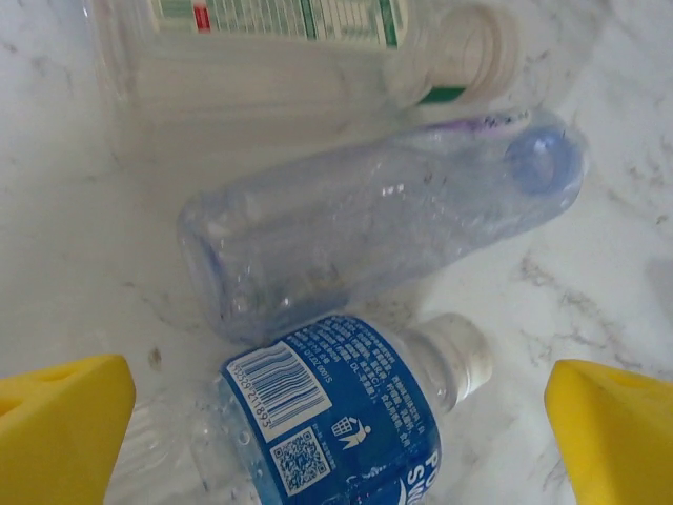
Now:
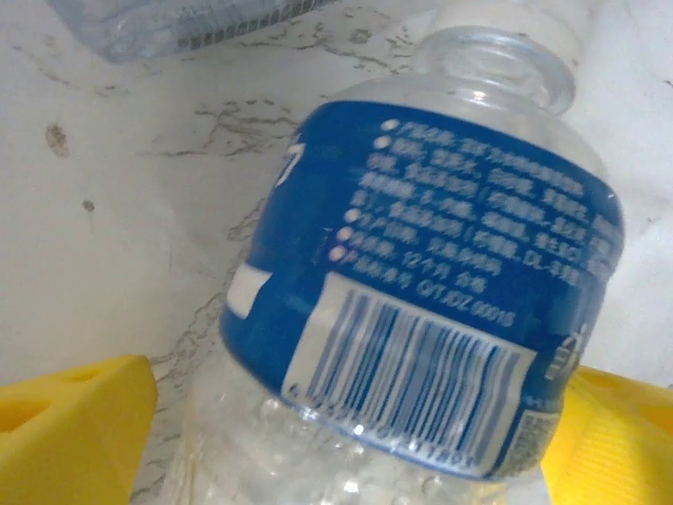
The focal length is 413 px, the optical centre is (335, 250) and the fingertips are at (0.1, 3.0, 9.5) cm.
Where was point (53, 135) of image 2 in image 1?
[153, 356]
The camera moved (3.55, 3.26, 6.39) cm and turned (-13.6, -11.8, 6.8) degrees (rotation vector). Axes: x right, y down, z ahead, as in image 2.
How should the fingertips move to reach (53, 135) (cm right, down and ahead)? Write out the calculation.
Same point in image 1: (153, 356)
Lens distortion: small
Without the rotation = (153, 356) rotated by (13.6, 11.8, -6.8) degrees = (259, 266)
Parallax in x = 259 − 53 = 206 px
Pixels from centre = 259 − 335 = -76 px
Depth = (focal length × move right − pixels from centre × move ahead) ÷ parallax = (413 × 3.55 − (-76) × 6.39) ÷ 206 = (1466.15 − (-485.64)) ÷ 206 = 1951.79 ÷ 206 = 9.5 cm
Right of the camera = (x − centre x) × depth ÷ focal length = (53 − 335) × 9.5 ÷ 413 = -6.5 cm
Down from the camera = (y − centre y) × depth ÷ focal length = (135 − 250) × 9.5 ÷ 413 = -2.6 cm
Offset = (right, down, depth) − fingertips = (-6.5, -2.6, 9.5) − (0.1, 3.0, 9.5) = (-6.6, -5.6, 0.0) cm
Between the fingers? no
